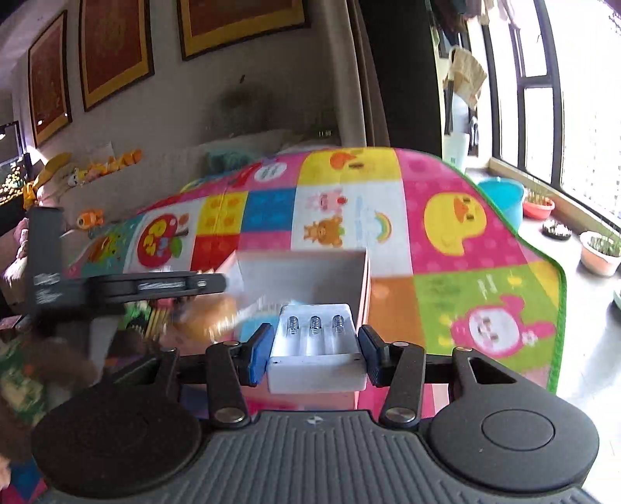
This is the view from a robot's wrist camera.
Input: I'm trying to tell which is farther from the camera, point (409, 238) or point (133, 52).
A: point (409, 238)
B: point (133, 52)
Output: B
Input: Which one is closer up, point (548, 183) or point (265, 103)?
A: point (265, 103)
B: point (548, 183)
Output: A
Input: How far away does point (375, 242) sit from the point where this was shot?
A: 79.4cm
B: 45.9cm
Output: B
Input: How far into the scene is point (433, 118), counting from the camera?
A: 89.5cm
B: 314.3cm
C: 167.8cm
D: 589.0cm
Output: A
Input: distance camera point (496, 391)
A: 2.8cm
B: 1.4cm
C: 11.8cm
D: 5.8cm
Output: D
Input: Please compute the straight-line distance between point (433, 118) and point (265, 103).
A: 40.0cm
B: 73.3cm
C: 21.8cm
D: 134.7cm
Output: B
